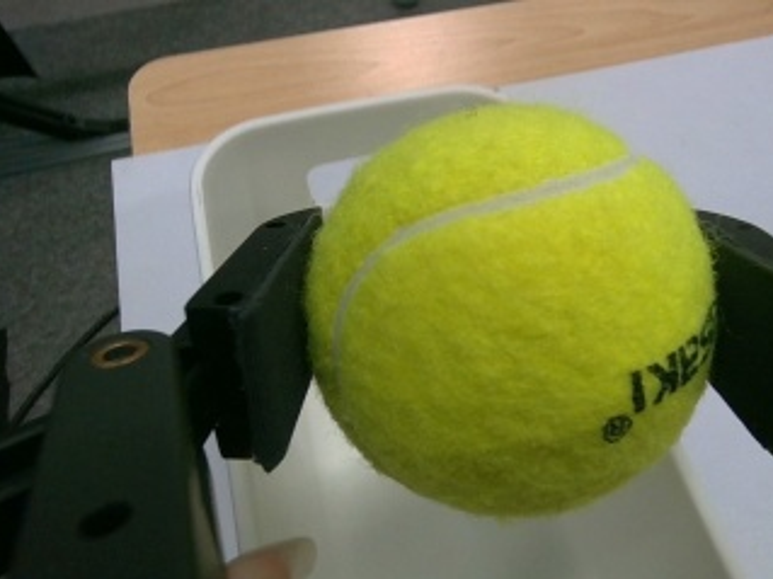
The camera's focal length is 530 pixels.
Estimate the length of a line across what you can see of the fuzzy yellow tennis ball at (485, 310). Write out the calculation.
Physical size ~ 6.5 cm
Opposite edges: (308, 310), (713, 310)
Size in pixels = 713 - 308 = 405 px
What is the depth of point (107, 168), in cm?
109.8
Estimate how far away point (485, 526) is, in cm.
19.0
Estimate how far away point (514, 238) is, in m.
0.07
